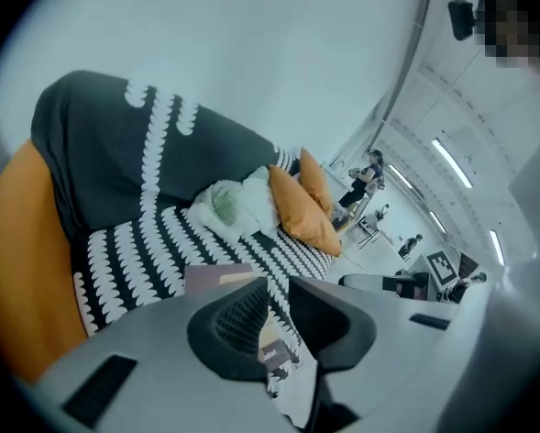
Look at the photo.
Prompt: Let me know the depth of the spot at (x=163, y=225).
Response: From the viewpoint of this photo, the spot at (x=163, y=225) is 13.1 inches away.

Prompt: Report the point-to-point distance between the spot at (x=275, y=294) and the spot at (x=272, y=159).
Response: The spot at (x=275, y=294) and the spot at (x=272, y=159) are 23.7 inches apart.

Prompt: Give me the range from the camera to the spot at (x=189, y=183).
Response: The spot at (x=189, y=183) has a depth from the camera of 15.1 inches.

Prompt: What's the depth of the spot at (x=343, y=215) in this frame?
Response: The spot at (x=343, y=215) lies at roughly 48.8 inches from the camera.

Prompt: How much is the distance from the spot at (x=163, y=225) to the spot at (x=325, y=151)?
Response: The 3D distance between the spot at (x=163, y=225) and the spot at (x=325, y=151) comes to 64.0 inches.

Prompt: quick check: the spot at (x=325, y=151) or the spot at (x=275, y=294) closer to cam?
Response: Between the spot at (x=325, y=151) and the spot at (x=275, y=294), the one that comes first in depth is the spot at (x=275, y=294).

